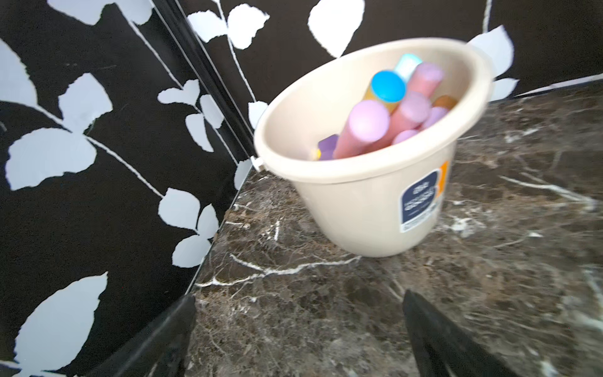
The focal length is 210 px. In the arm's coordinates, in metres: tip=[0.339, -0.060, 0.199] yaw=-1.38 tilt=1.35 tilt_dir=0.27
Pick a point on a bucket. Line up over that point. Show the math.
Bucket: pixel (352, 209)
Spot straight below the gripper: below the image
Error right in the image ≈ 0.035 m
Error up in the image ≈ 0.090 m
Image right, in the arm's axes = (cos(yaw), sin(yaw)) = (cos(-1.38), sin(-1.38)) = (0.190, -0.982)
Image up, in the arm's axes = (-sin(yaw), cos(yaw)) = (0.982, 0.190)
Move = error right × image right + error up × image up = 0.035 × (0.190, -0.982) + 0.090 × (0.982, 0.190) = (0.095, -0.017) m
Target = tip + move = (0.339, -0.060) + (0.095, -0.017) = (0.434, -0.077) m
Length of the move = √(0.095² + (-0.017)²) = 0.097 m
Lined up to begin with (within 0.02 m)? 0.097 ≥ 0.02, so no
